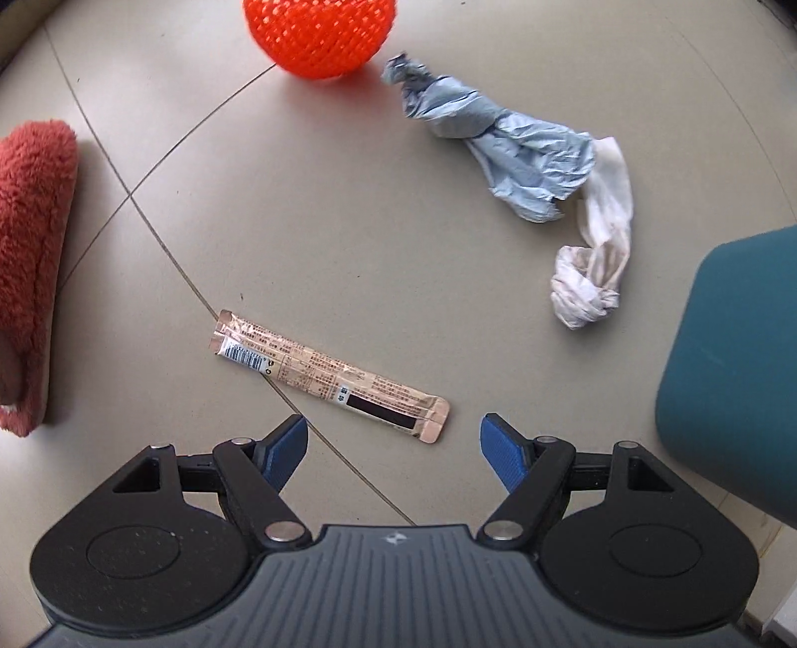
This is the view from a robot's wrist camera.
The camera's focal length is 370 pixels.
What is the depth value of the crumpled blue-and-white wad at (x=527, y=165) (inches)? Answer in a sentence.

The z-distance from the camera to the crumpled blue-and-white wad at (x=527, y=165) is 7.7 inches.

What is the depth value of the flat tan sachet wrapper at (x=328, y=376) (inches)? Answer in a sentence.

The z-distance from the camera to the flat tan sachet wrapper at (x=328, y=376) is 8.8 inches.

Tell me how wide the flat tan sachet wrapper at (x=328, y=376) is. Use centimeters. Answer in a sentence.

To grasp the flat tan sachet wrapper at (x=328, y=376), the gripper must open about 2.6 centimeters.

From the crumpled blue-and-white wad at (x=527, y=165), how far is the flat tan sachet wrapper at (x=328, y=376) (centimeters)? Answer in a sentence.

The crumpled blue-and-white wad at (x=527, y=165) and the flat tan sachet wrapper at (x=328, y=376) sit about 17.6 centimeters from each other.

